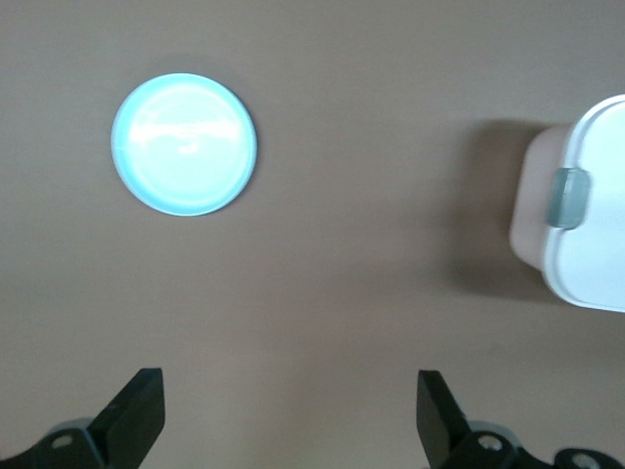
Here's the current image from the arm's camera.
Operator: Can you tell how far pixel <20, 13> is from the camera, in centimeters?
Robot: 54.9 cm
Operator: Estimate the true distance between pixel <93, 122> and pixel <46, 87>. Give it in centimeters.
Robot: 7.4 cm
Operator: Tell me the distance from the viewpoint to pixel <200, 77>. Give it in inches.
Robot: 21.9 in
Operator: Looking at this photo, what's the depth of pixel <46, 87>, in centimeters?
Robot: 56.5 cm
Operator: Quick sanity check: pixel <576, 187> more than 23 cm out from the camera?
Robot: Yes
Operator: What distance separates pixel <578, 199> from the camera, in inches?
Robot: 18.0 in
